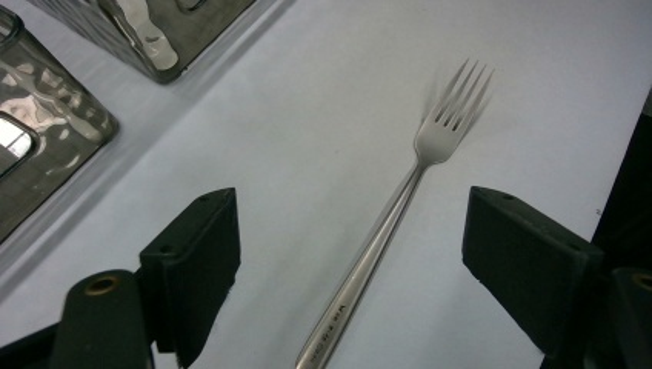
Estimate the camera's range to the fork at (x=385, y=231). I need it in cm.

~18.3 centimeters

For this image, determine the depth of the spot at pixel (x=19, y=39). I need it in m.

~0.136 meters

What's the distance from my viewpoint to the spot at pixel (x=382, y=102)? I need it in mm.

~212 millimeters

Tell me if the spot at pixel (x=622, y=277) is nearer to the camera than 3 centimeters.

nope

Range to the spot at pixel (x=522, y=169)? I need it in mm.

~195 millimeters

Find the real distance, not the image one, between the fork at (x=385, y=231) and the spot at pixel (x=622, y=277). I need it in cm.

~12.4 centimeters

